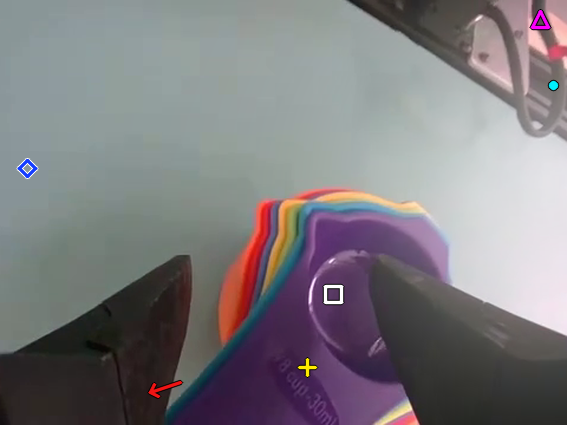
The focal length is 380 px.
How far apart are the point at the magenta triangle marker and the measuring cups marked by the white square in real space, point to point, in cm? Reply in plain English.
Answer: I'd say 27.1 centimetres.
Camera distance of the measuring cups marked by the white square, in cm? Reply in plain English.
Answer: The measuring cups marked by the white square sits about 11.8 centimetres away.
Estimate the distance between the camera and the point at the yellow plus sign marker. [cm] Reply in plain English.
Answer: About 9.9 centimetres from the camera.
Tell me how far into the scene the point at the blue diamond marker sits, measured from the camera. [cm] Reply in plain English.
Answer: Close to 15.4 centimetres.
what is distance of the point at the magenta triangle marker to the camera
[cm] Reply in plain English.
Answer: I'd say 27.3 centimetres.
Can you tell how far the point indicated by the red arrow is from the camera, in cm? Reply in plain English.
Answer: The camera is 7.4 centimetres from the point indicated by the red arrow.
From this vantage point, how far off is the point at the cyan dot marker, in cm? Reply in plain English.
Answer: Around 28.1 centimetres.
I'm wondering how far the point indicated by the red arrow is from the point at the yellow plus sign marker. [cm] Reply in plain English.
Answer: About 4.1 centimetres apart.
